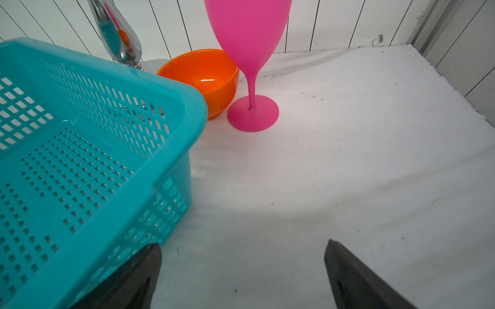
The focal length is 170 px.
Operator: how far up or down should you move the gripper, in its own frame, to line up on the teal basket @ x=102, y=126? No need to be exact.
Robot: Around 17 millimetres up, I think.
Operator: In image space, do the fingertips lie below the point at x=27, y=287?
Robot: No.
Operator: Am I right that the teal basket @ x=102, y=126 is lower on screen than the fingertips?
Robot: No.
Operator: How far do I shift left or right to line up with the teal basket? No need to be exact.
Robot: About 186 millimetres left, I think.
